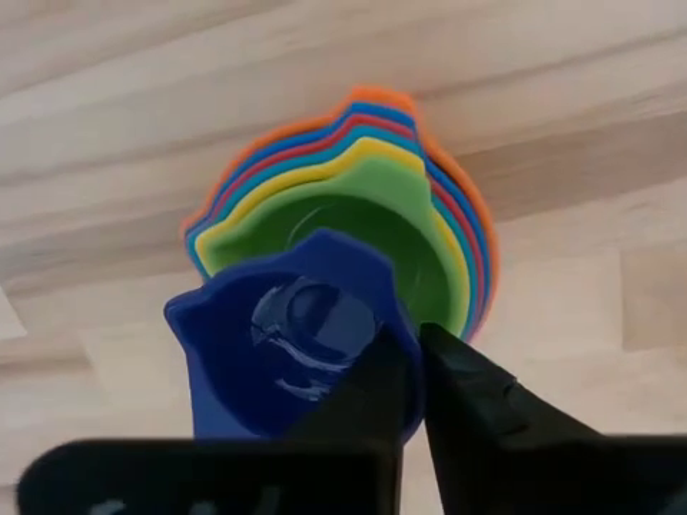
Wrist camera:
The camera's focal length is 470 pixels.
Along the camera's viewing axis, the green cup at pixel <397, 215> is 4.2 in out.
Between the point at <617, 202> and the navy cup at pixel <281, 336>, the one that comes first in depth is the navy cup at pixel <281, 336>.
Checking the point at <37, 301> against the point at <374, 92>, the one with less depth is the point at <374, 92>.
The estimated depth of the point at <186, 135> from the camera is 7.1 in.
